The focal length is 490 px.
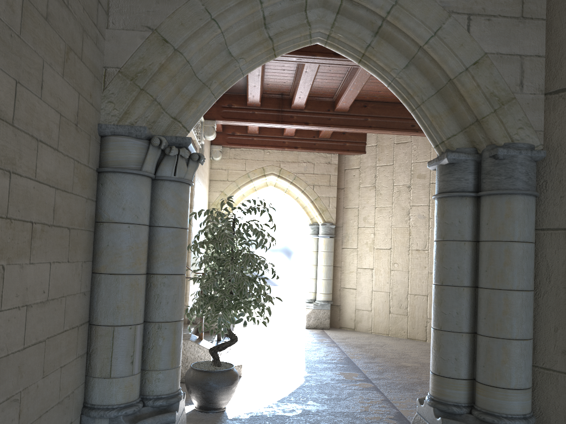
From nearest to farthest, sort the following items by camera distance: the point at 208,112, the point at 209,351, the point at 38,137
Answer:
the point at 38,137 < the point at 209,351 < the point at 208,112

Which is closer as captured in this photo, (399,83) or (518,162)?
(518,162)

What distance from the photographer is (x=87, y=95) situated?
81.5 inches

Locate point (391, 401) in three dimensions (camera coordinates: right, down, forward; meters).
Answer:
(0.91, 1.39, 4.10)

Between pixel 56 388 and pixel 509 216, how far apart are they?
6.96 feet

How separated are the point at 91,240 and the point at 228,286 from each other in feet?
4.69

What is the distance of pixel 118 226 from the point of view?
221 centimetres

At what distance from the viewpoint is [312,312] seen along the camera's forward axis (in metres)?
8.06

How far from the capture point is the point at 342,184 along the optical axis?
839 centimetres

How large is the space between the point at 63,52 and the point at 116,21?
1.91ft

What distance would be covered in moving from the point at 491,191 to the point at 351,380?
289cm

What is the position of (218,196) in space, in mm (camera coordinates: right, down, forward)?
(-1061, -636, 8070)

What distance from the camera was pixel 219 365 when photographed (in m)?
3.70

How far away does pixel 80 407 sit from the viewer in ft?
7.13

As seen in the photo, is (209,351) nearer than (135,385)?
No

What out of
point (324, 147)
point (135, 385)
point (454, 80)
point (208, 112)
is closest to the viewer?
point (135, 385)

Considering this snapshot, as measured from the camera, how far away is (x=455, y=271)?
2.49 metres

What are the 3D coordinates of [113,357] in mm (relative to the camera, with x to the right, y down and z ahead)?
(-759, 549, 2187)

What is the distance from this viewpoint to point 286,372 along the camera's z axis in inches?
195

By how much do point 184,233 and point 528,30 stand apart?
1.98m

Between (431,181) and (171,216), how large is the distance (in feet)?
18.7

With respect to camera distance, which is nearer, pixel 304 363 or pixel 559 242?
pixel 559 242

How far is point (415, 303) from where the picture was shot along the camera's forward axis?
24.3 feet
